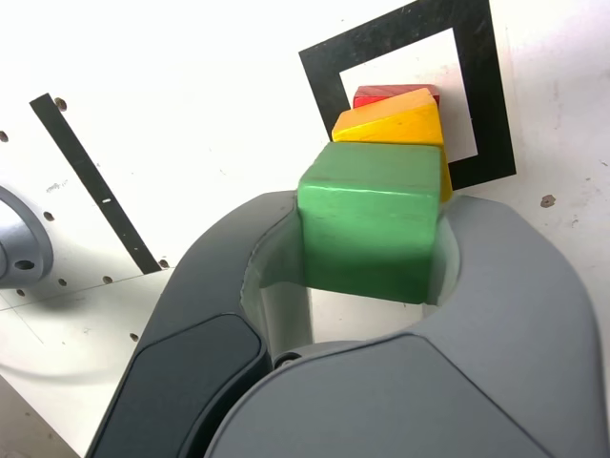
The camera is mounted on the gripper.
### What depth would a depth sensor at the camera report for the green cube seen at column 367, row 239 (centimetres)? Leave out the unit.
10

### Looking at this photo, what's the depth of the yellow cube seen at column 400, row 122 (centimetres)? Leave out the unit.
14

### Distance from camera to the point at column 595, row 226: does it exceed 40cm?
No.

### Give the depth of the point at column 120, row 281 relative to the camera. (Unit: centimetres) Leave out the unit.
32

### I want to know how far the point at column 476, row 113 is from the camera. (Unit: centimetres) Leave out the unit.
21

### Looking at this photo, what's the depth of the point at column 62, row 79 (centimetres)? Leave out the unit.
24

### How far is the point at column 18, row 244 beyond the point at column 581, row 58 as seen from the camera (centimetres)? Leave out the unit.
12

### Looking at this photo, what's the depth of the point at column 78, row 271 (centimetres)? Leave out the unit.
33

